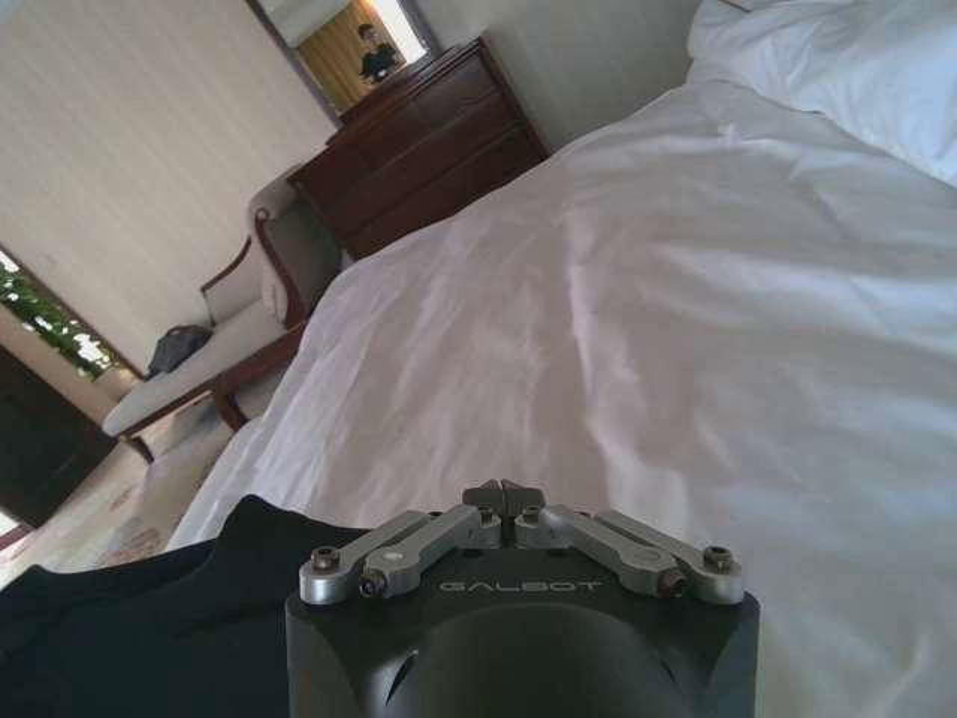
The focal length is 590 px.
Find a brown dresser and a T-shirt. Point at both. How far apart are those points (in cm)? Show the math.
Brown dresser: pixel (443, 135), depth ≈ 274.2 cm
T-shirt: pixel (377, 63), depth ≈ 300.5 cm
Offset across the image ≈ 59.4 cm
Depth offset = 300.5 − 274.2 = 26.3 cm
Straight-line distance = √(offset across the image² + depth offset²) = √(59.4² + 26.3²) = 65.0 cm
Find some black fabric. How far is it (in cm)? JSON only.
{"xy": [181, 343], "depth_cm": 352.3}
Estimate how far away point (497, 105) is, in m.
2.659
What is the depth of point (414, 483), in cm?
63.5
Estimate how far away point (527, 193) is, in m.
1.236
